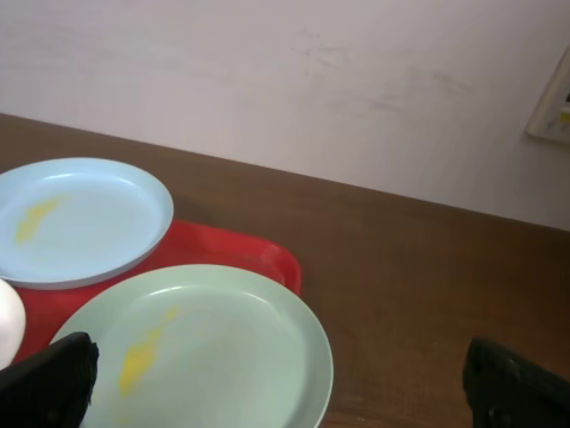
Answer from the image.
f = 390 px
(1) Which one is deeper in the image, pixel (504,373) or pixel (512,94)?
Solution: pixel (512,94)
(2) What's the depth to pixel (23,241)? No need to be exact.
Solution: 14 in
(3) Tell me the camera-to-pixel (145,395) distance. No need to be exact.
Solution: 10 in
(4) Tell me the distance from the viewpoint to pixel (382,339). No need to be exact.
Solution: 14 in
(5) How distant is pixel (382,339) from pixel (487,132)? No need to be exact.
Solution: 16 in
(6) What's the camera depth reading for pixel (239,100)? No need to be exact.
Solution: 23 in
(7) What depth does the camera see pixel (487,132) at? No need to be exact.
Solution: 23 in
